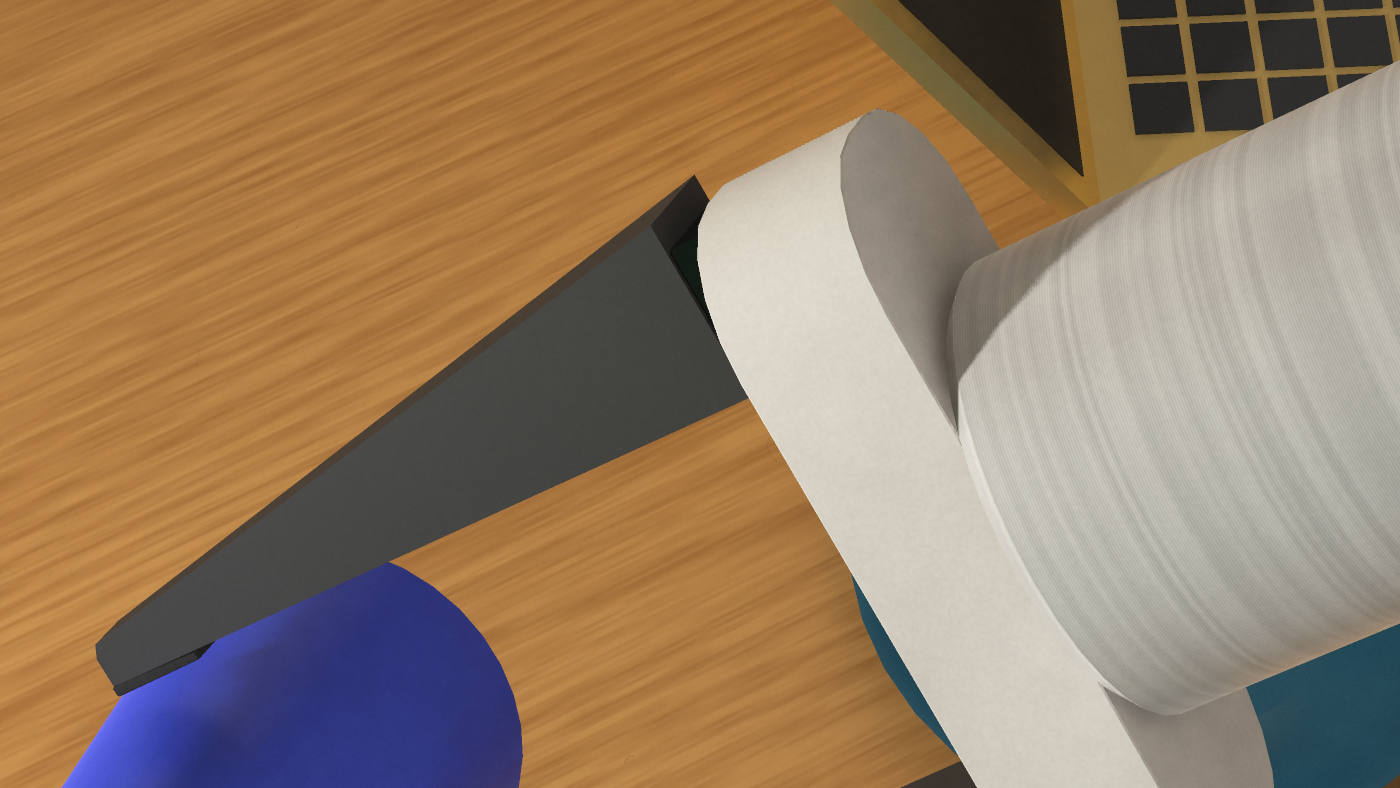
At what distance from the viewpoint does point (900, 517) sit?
0.598 metres

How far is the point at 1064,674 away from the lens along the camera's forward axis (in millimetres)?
600

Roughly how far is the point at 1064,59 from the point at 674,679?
0.206 meters

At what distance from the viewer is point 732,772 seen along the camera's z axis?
106.5 cm

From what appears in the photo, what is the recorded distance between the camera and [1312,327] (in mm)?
564

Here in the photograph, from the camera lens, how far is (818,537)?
3.608 feet

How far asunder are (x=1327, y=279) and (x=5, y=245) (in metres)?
0.636

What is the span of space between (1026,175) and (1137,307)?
53.9 cm

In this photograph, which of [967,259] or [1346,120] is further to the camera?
[967,259]

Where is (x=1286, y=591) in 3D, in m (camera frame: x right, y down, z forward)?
(0.080, 0.027, 0.579)

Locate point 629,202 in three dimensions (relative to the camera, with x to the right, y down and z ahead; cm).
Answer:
(-1.9, -5.2, 115.1)

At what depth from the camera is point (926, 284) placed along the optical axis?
1.981 feet

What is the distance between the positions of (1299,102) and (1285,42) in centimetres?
2.0

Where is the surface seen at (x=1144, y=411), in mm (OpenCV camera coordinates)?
(60, 2, 574)

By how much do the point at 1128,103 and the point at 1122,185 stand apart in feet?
0.088

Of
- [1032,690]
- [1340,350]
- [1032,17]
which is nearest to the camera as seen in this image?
[1340,350]

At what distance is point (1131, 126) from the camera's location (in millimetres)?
1152

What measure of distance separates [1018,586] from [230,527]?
52.8cm

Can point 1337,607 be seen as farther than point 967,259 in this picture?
No

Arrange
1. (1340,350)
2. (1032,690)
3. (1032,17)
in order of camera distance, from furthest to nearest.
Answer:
(1032,17) → (1032,690) → (1340,350)

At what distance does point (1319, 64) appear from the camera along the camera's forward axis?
1.162 meters

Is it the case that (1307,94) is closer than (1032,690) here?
No

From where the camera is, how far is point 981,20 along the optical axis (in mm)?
1103
